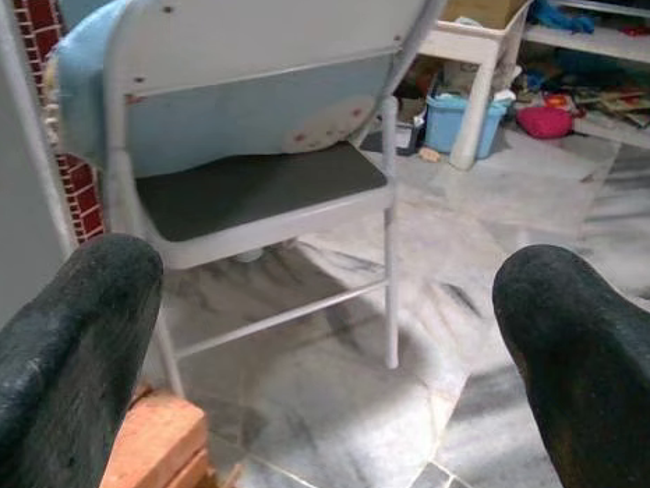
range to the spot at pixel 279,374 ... 1.056m.
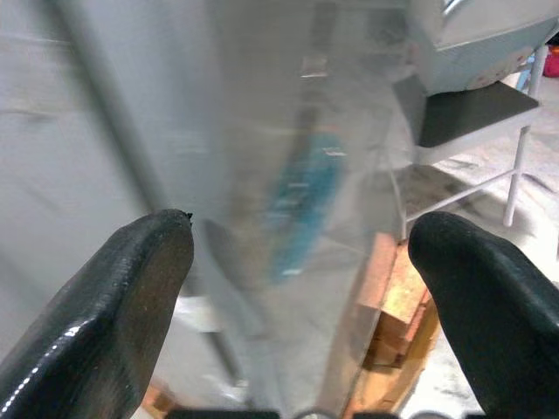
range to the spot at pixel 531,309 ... 0.060m.
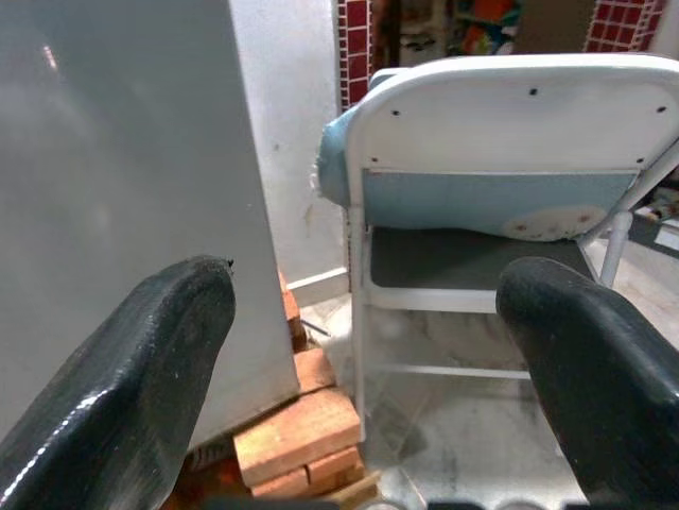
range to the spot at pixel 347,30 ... 0.872m.
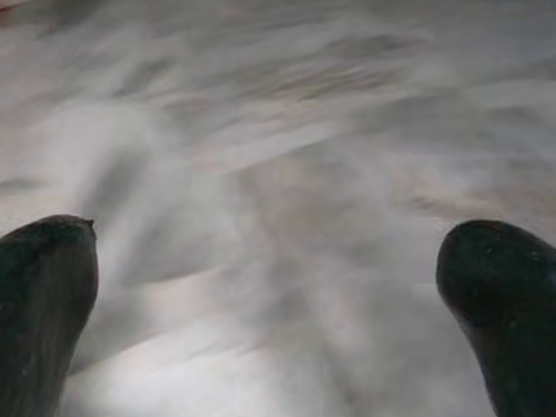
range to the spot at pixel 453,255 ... 0.103m.
